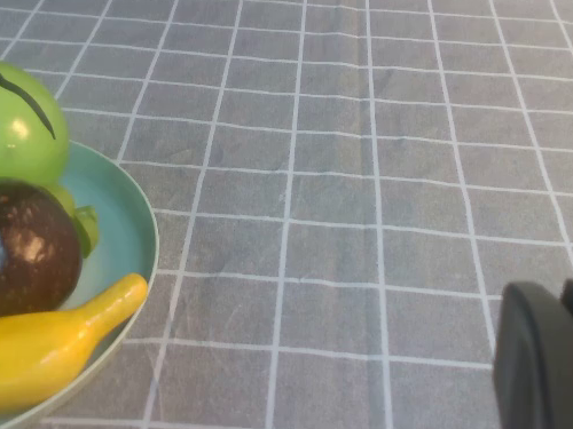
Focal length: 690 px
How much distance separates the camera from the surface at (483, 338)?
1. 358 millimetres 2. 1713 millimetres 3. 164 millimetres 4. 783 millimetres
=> 1. 358 millimetres
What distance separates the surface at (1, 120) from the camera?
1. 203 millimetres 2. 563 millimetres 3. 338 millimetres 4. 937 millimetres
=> 3. 338 millimetres
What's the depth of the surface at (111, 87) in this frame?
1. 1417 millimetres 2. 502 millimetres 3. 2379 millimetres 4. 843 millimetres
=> 2. 502 millimetres
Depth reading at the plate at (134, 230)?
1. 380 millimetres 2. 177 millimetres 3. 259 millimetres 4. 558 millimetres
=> 1. 380 millimetres
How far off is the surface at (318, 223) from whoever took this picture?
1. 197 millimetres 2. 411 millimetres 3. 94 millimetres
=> 2. 411 millimetres
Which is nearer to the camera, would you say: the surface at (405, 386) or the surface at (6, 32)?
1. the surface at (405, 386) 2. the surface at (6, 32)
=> 1. the surface at (405, 386)
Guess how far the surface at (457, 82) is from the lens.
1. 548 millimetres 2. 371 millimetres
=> 1. 548 millimetres
